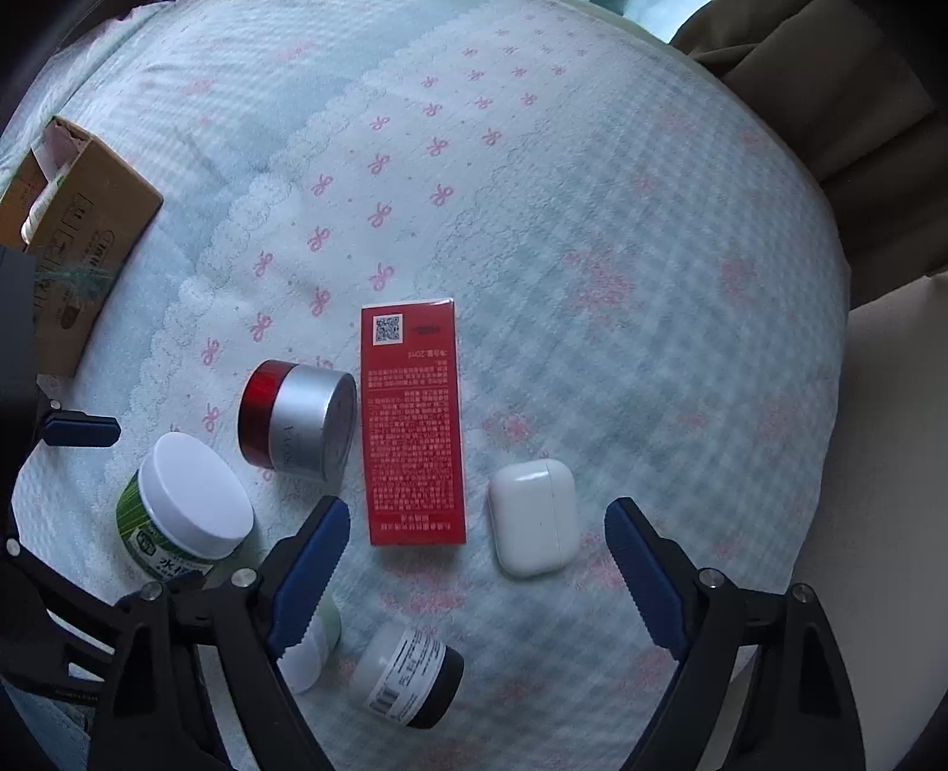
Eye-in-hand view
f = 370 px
Q: If the photo were rotated 180 degrees, which side of the white lid at pixel (x=184, y=510) would the dark cap at pixel (x=441, y=690) be on, right or left?
A: left
Q: Should a person facing the camera turn left to look at the white lid at pixel (x=184, y=510)?
A: no
